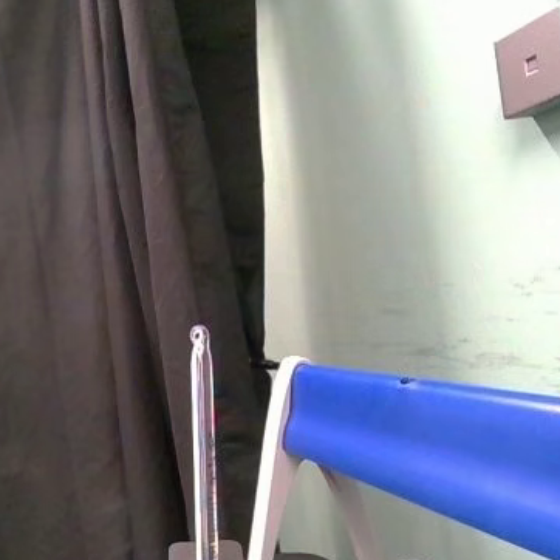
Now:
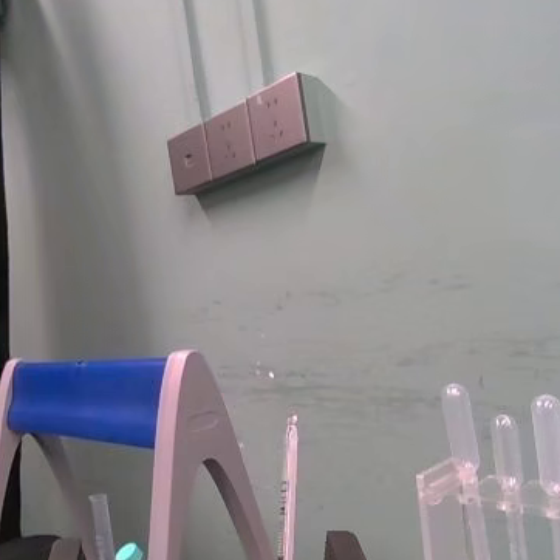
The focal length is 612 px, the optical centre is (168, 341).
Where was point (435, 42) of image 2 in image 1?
out of view
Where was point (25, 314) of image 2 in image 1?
[280, 277]
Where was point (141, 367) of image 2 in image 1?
[544, 414]
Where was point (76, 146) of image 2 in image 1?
[350, 71]
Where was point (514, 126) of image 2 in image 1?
out of view
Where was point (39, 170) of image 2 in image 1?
[300, 108]
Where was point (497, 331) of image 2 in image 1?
out of view
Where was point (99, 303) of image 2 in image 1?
[375, 267]
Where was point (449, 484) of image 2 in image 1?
out of view
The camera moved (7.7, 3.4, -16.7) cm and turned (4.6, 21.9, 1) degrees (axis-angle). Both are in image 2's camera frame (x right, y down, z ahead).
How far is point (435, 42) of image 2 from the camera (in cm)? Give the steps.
Match in image 1: out of view, so can't triangulate
Depth: about 63.9 cm
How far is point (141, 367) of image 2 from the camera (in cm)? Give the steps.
Match in image 1: (544, 414)
Lens distortion: small
With the camera's turn undone = (544, 414) rotated by (-4.6, -21.9, -1) degrees = (276, 448)
Disparity in x = 276 - 141 = 135 px
Pixels from centre = 276 - 168 = 108 px
Depth = (focal length * move right - pixels from centre * move ahead) / disparity = (612 * 7.7 - 108 * (-16.7)) / 135 = (4712.4 - (-1803.6)) / 135 = 6516 / 135 = 48.3 cm
